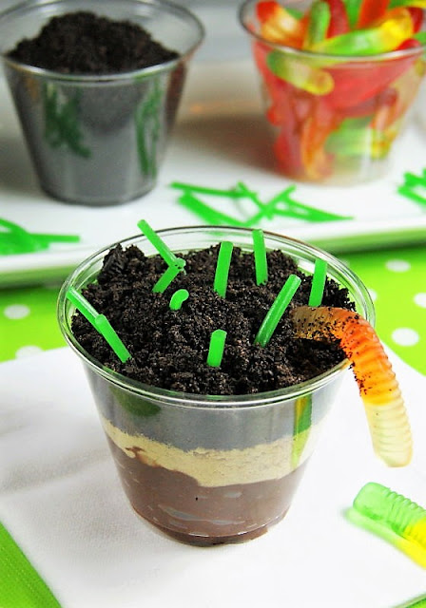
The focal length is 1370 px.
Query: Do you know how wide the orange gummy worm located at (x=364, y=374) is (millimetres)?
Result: Around 11mm
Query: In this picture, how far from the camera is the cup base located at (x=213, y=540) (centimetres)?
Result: Around 43.3cm
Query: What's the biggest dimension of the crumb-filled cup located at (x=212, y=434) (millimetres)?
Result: Around 95mm
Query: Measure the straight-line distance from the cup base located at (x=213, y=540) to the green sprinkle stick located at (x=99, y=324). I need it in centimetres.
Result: Around 8.2cm
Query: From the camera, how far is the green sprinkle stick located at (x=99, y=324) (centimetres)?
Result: Around 40.3cm
